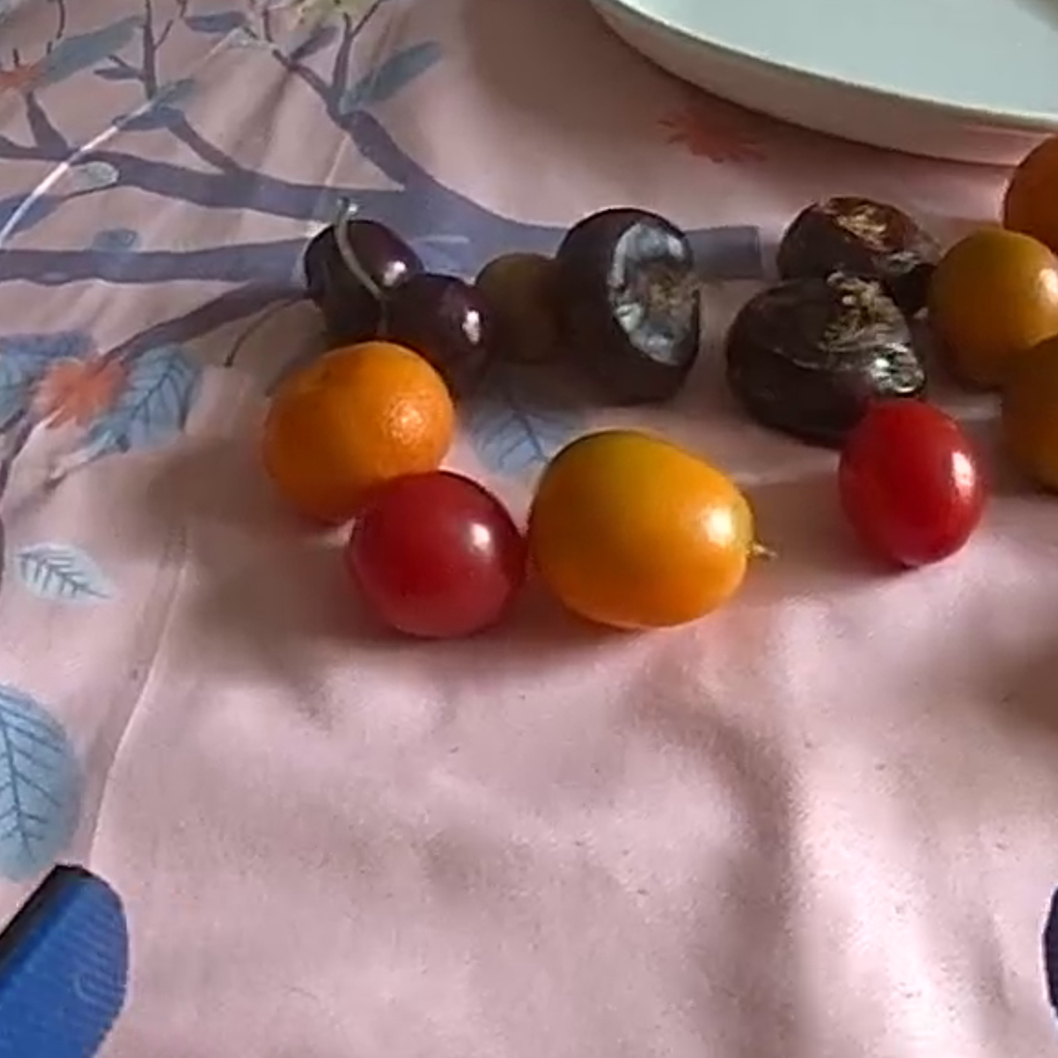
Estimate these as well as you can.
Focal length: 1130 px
Q: Could you tell me the width of the red tomato at pixel (912, 490)?
A: 2.8cm wide.
Q: Let me check the distance from the white plate at pixel (871, 10) to the red tomato at pixel (912, 490).
A: ~28.5cm
